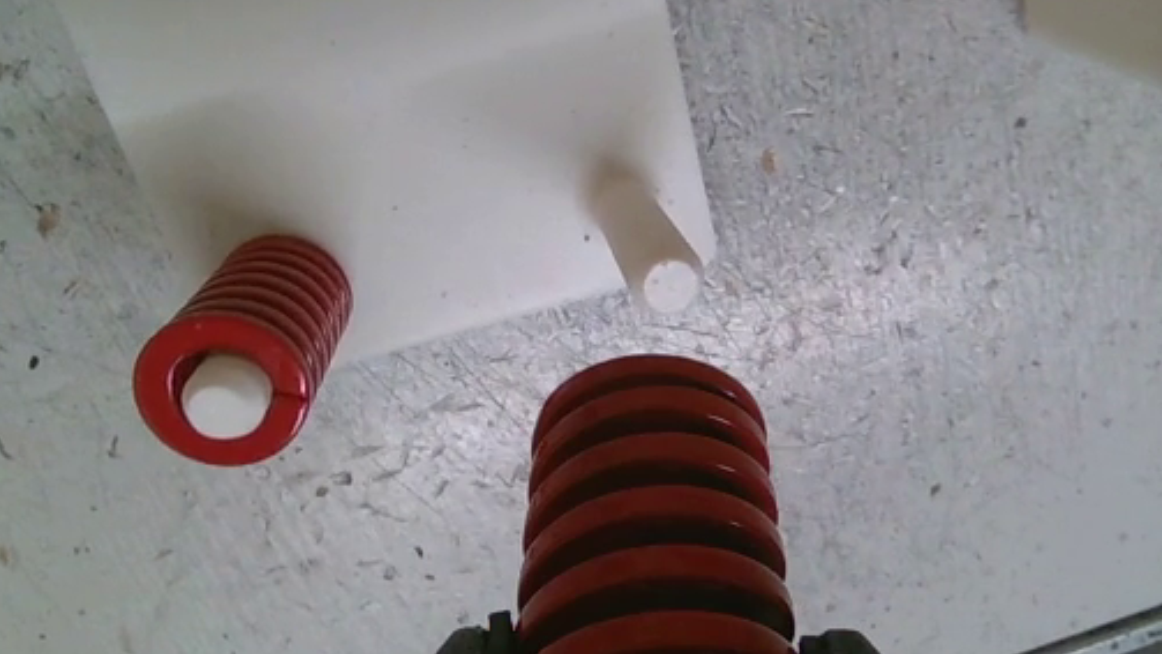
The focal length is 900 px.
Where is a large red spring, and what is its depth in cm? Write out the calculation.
Location: (257, 336)
Edges: (192, 297), (308, 407)
Size in pixels = sqrt((308 - 192)^2 + (407 - 297)^2) = 160 px
Real size: about 2.9 cm
Distance = focal length * real size / size in pixels = 900 * 2.9 / 160 = 16.3 cm
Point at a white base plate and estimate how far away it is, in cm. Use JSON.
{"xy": [368, 24], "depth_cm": 19.0}
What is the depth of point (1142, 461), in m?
0.29
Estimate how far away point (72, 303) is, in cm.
21.2
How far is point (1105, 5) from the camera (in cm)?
18.3
